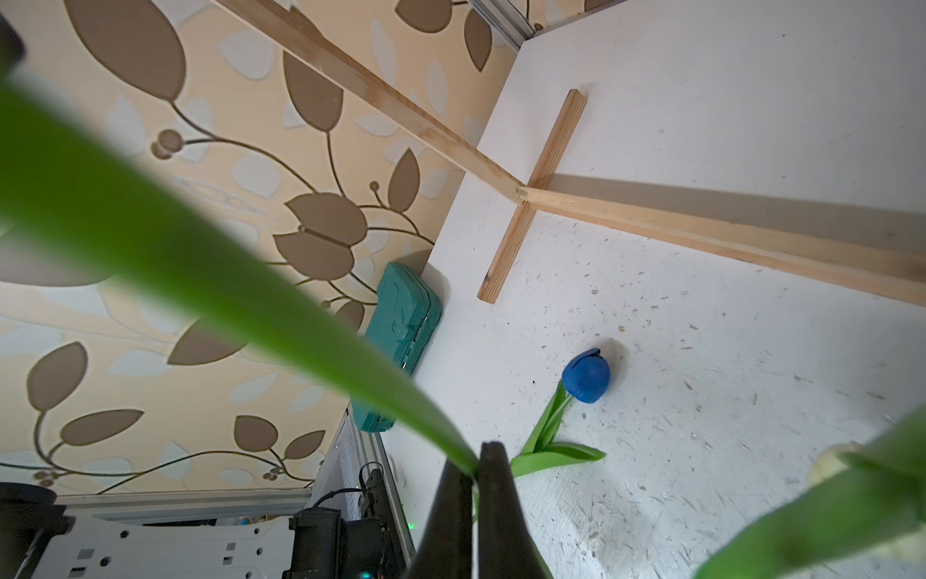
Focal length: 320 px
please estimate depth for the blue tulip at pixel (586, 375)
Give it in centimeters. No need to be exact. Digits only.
27
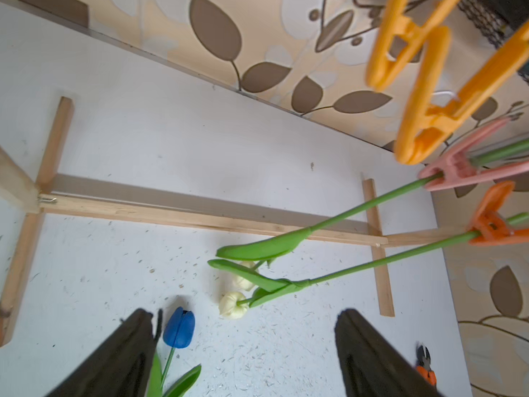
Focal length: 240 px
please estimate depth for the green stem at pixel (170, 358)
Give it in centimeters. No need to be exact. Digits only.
30
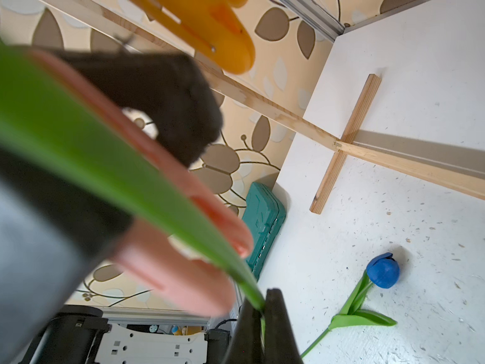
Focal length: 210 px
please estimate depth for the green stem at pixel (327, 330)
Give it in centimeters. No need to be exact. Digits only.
36
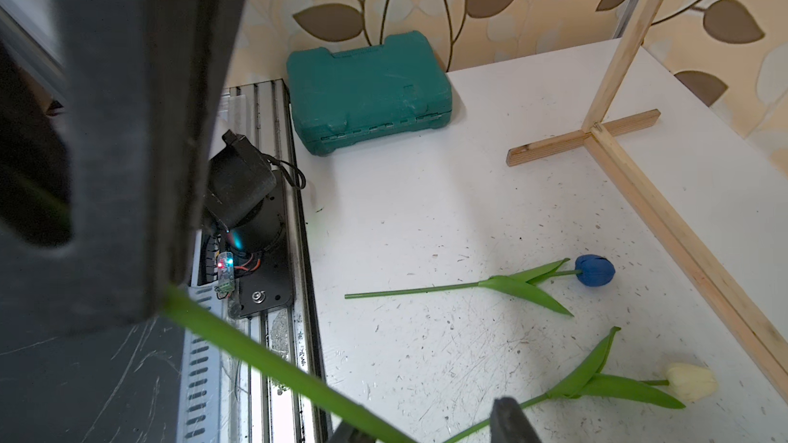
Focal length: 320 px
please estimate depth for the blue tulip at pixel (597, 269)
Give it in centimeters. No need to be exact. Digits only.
38
